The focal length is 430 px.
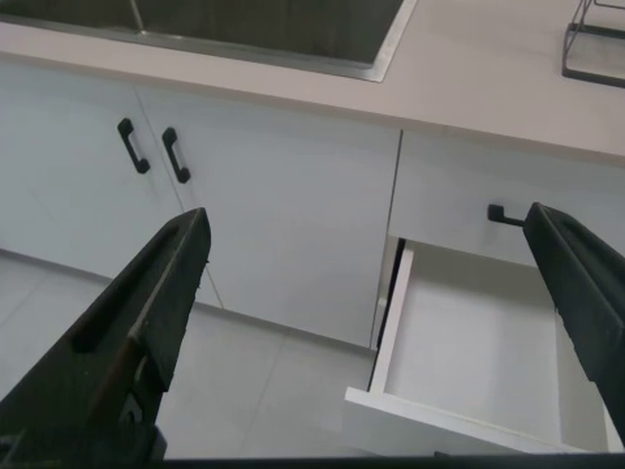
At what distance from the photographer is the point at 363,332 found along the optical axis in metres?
0.997

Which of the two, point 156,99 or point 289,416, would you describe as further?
point 289,416

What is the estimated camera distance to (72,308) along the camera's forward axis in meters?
1.281

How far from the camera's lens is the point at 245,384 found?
3.711 feet

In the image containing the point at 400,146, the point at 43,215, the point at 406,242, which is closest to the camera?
the point at 400,146

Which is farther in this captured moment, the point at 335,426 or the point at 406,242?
the point at 335,426

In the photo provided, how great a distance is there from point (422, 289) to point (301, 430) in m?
0.500

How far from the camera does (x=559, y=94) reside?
555 millimetres

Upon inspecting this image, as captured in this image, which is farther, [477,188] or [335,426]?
[335,426]

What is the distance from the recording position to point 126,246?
3.352ft

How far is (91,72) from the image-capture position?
615 mm

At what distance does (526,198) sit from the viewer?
0.561 metres

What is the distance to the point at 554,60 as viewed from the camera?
0.612m

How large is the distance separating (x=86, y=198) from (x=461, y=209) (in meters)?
0.752

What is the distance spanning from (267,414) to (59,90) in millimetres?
840

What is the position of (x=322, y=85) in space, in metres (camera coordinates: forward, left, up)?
(0.563, -0.012, 0.197)

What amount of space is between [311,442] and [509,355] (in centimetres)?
54.6

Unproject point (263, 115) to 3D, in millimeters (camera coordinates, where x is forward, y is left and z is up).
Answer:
(594, 68, 164)

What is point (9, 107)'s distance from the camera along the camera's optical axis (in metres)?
0.763

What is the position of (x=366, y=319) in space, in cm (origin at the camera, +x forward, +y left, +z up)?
(94.7, -11.9, -19.0)

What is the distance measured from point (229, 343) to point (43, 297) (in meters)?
0.593

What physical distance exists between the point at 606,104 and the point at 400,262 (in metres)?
0.401

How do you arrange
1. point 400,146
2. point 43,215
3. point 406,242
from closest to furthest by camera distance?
point 400,146 < point 406,242 < point 43,215
